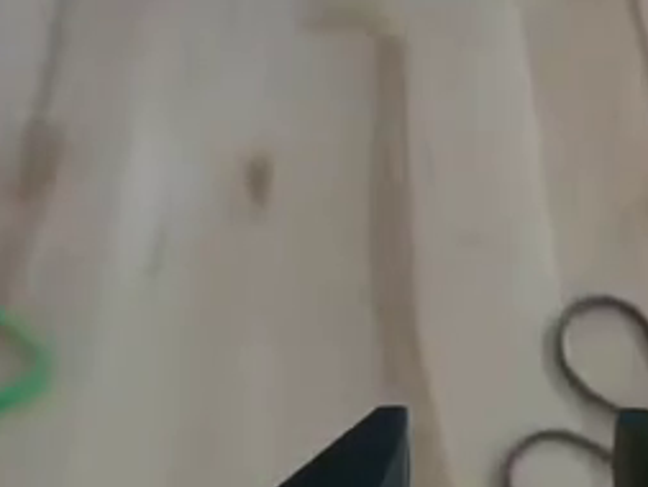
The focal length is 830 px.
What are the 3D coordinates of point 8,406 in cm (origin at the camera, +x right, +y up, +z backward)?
(-8.0, -4.3, -22.8)

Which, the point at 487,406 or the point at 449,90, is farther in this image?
the point at 449,90

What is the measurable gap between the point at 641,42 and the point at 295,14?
5.09 inches

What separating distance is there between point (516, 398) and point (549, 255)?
51mm

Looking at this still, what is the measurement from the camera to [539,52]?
305 mm

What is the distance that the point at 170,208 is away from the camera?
10.41 inches

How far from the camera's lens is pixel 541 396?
0.226 meters

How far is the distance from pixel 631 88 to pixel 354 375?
0.501 ft

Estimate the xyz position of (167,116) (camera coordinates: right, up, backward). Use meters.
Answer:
(-0.049, 0.040, -0.286)

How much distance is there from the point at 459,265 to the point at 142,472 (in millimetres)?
107

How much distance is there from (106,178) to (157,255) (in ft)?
0.109

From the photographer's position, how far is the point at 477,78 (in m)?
0.297

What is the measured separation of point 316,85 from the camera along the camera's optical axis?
29.4 centimetres

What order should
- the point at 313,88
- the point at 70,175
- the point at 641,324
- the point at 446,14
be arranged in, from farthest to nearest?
the point at 446,14, the point at 313,88, the point at 70,175, the point at 641,324

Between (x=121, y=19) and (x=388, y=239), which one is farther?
(x=121, y=19)

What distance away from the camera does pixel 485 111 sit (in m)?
0.288

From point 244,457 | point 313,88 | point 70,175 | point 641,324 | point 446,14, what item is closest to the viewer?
point 244,457

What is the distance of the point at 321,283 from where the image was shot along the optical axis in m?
0.249

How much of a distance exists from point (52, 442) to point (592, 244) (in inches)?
6.49

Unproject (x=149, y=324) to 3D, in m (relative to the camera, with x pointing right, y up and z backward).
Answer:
(-0.047, -0.023, -0.241)

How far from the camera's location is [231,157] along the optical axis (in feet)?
0.905

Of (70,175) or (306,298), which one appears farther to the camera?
(70,175)

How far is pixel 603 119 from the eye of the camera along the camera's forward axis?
0.939 ft
